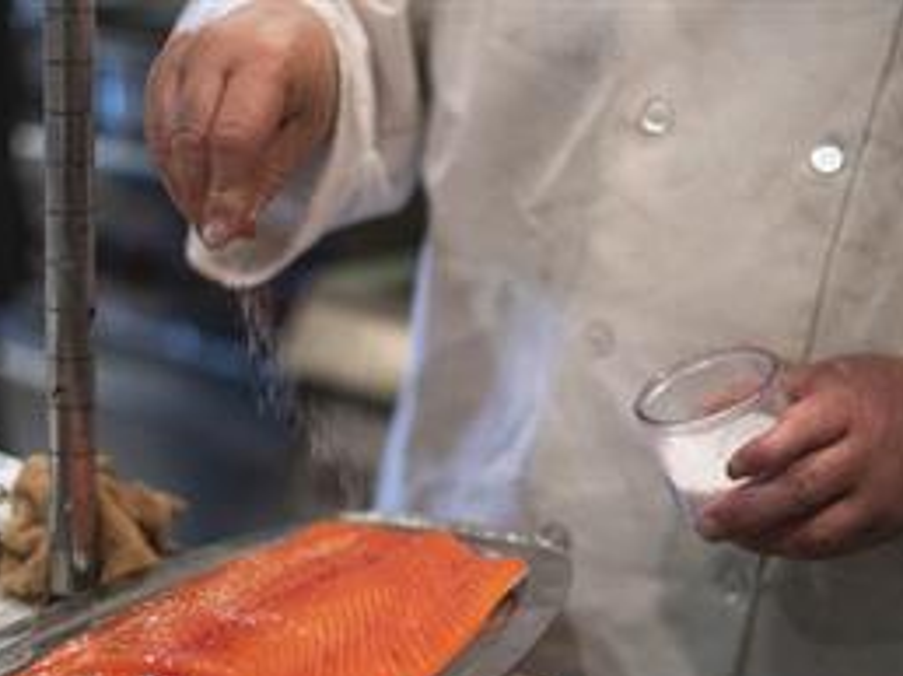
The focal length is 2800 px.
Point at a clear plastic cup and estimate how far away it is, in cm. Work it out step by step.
Pixel: (708, 418)
Opposite edges: (670, 488), (754, 348)
Size in pixels = √((754 - 670)² + (488 - 348)²) = 163 px
Real size ≈ 7.4 cm
Depth = focal length × real size / size in pixels = 2800 × 7.4 / 163 = 127.1 cm
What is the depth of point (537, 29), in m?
1.449
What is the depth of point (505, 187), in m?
1.482
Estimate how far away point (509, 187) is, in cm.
148.1
